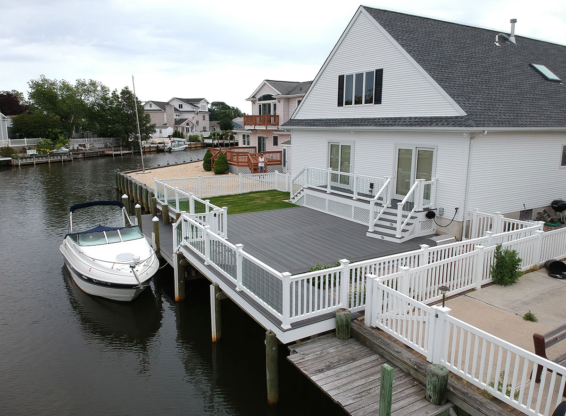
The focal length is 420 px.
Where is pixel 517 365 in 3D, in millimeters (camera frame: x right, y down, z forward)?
(3113, 2087, 5531)

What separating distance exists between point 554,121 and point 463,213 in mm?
5226

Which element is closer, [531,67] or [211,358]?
[211,358]

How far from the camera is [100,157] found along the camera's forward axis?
212ft

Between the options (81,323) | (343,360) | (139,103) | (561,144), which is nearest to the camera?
(343,360)

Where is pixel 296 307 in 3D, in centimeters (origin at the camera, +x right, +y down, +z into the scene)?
(28, 204, 855)

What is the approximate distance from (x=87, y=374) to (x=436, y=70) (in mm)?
14066

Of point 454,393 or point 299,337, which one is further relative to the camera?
point 299,337

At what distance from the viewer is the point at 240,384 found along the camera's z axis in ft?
32.3

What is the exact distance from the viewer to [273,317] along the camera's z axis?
837 centimetres

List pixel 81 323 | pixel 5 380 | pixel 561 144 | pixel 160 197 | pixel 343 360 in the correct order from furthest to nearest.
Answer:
pixel 160 197
pixel 561 144
pixel 81 323
pixel 5 380
pixel 343 360

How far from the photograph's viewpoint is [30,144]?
201ft

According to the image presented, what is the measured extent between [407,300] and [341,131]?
11691 mm

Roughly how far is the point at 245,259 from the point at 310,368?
4078 millimetres

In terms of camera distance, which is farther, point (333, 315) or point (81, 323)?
point (81, 323)

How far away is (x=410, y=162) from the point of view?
1494cm

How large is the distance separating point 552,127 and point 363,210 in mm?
6973

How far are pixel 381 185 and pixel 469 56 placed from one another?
20.7 feet

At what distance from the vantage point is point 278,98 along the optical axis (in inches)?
1444

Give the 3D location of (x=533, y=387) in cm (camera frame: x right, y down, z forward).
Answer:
(322, 232, 537)

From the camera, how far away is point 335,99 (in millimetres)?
18328

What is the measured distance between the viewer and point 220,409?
29.8ft

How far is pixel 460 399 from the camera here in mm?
6082
